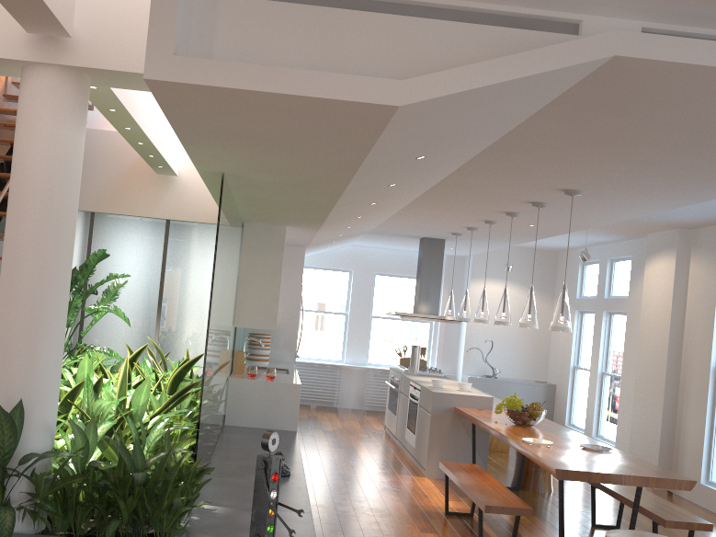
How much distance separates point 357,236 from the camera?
1060cm

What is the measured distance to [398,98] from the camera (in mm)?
2826

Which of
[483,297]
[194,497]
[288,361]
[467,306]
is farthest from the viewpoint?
[288,361]

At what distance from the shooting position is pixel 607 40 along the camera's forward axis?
2910 millimetres

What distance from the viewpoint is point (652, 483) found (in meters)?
5.07

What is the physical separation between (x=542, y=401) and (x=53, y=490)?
30.6ft

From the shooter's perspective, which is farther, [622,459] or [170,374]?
[170,374]

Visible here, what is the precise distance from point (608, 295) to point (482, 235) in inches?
91.0

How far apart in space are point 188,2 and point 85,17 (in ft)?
3.87

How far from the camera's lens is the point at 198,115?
3.23 m

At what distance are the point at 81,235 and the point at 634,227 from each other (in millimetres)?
5790

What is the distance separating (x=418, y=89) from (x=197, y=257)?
18.5 ft

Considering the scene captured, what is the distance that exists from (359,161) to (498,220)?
4121mm

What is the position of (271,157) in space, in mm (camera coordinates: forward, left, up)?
(4045, 430, 549)

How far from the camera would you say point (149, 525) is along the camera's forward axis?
414 centimetres

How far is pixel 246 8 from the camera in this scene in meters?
2.92

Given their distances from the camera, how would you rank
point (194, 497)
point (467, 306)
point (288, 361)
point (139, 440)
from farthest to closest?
point (288, 361) → point (467, 306) → point (139, 440) → point (194, 497)

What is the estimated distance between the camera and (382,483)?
7.41 meters

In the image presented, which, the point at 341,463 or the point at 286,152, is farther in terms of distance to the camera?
the point at 341,463

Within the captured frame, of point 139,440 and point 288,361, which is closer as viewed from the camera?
point 139,440

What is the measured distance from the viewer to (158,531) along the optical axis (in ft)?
12.3

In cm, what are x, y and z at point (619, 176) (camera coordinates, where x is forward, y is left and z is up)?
(512, -160, 57)

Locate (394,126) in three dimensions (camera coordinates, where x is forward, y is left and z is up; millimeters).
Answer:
(3194, -141, 551)
